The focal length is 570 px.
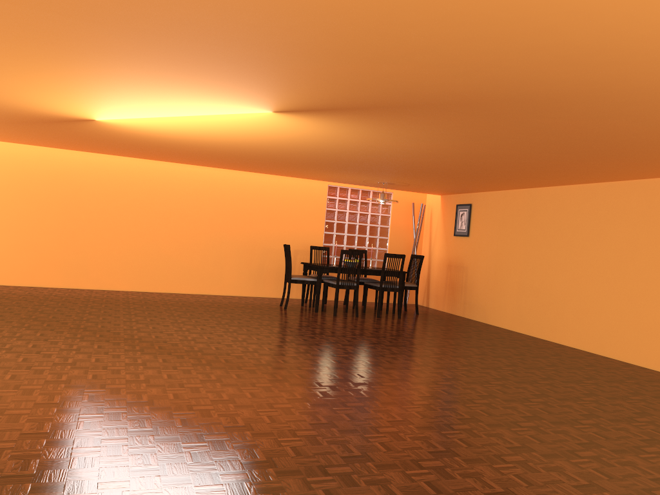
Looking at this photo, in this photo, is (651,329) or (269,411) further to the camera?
(651,329)

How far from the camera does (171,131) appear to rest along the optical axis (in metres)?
4.91

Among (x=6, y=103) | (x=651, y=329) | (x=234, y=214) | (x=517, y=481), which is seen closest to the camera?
(x=517, y=481)

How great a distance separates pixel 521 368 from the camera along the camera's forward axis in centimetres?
461

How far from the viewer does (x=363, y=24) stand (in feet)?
6.96

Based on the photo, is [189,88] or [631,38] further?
[189,88]

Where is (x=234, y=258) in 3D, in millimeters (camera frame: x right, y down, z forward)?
(-1337, 159, 8036)

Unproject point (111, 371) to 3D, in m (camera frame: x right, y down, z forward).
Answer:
(-1.32, 0.75, 3.46)

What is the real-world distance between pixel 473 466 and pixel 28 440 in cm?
183

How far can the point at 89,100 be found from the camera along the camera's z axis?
389 centimetres

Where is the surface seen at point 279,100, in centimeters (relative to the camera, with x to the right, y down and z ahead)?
(-30, -88, 344)

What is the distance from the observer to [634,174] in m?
5.07

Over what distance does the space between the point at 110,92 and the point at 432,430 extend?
2781mm

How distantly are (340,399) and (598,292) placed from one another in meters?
3.60

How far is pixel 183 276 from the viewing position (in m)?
7.80

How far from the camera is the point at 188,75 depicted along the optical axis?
305 cm

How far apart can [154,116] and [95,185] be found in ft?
11.5

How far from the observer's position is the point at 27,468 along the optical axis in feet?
6.72

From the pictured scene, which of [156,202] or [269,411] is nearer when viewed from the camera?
[269,411]

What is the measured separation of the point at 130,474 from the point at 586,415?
8.55 ft

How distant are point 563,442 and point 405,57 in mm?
2014

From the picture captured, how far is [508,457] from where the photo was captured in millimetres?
2567

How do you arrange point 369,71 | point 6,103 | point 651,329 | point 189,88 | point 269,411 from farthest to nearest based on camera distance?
point 651,329 > point 6,103 > point 189,88 > point 269,411 > point 369,71
